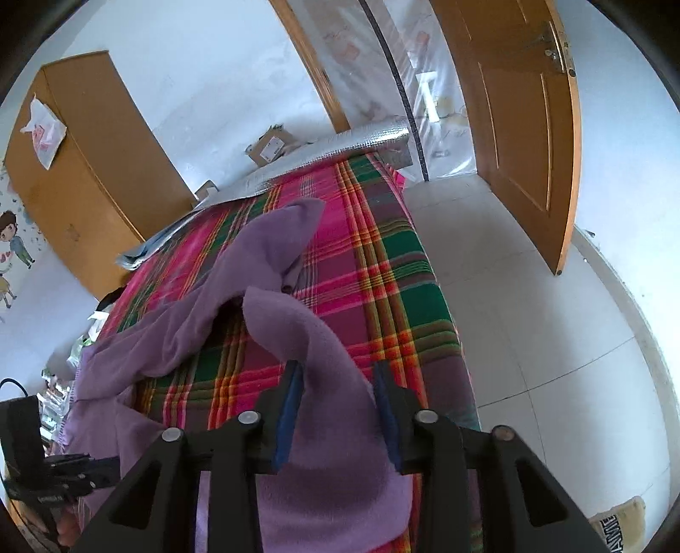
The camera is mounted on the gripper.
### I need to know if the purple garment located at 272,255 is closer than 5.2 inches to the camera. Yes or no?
no

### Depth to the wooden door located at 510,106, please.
approximately 27.3 inches

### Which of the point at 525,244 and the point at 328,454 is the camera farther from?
the point at 525,244

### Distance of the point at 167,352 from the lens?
approximately 8.9 inches

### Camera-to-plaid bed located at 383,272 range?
approximately 8.8 inches

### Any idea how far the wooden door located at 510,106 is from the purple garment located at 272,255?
approximately 47.4 inches

